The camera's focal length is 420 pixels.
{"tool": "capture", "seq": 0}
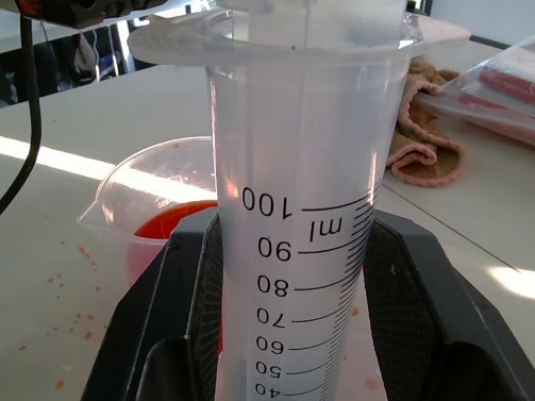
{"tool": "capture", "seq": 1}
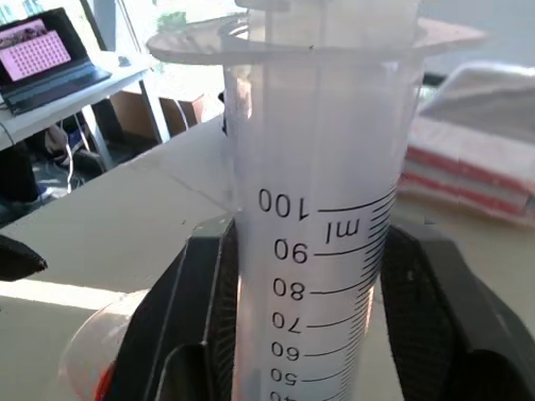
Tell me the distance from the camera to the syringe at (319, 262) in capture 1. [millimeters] 84 mm
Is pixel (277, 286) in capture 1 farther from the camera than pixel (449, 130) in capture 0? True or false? false
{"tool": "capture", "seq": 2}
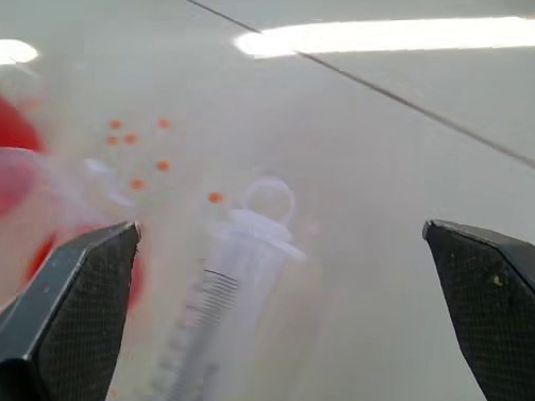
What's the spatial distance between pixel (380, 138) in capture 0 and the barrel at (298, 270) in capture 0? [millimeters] 29 mm
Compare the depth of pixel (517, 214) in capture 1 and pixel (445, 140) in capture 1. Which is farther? pixel (445, 140) in capture 1
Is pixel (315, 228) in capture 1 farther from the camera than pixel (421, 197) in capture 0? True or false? false
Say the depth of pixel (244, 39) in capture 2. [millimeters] 309 mm
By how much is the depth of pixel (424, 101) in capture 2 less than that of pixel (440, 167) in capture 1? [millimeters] 179 mm
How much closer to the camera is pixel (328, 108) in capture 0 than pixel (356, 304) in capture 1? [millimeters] 25 mm
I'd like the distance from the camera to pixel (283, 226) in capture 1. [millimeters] 81 mm
